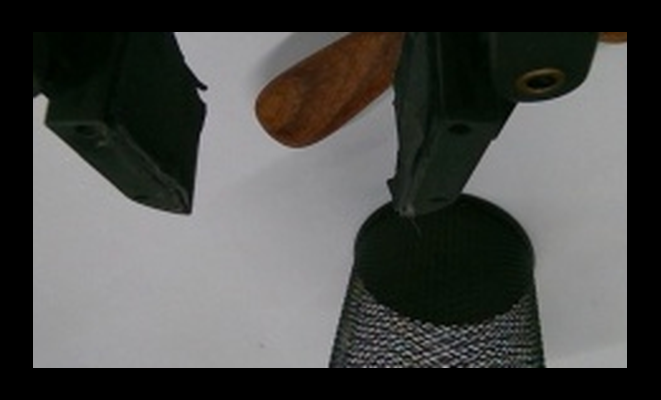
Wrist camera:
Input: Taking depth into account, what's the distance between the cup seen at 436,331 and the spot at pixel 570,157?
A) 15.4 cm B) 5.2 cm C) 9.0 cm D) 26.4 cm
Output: C
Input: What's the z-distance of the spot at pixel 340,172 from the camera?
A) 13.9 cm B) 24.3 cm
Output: B
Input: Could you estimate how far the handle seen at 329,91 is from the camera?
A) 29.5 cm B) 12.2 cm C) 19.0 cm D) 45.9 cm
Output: C
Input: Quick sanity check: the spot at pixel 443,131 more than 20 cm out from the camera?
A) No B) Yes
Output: A
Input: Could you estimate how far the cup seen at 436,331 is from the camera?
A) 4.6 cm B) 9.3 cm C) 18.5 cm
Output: C
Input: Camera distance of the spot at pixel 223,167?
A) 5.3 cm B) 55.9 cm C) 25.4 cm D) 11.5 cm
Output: C
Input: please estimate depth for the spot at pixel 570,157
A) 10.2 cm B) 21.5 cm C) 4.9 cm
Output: B
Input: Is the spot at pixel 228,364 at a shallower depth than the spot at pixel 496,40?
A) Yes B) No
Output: B
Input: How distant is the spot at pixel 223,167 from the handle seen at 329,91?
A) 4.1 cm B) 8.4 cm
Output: B
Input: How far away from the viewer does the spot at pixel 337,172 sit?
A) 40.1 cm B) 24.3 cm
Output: B
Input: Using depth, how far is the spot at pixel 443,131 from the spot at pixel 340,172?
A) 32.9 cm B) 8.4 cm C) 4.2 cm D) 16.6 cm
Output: D
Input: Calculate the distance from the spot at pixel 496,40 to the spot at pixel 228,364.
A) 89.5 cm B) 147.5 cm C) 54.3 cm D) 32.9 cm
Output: D
